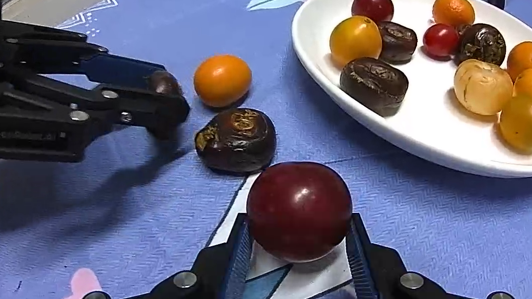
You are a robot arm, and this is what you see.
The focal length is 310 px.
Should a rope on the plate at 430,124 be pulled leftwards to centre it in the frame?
yes
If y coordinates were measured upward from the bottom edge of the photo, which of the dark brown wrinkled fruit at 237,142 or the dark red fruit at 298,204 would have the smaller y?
the dark red fruit
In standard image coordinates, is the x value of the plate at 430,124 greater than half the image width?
yes
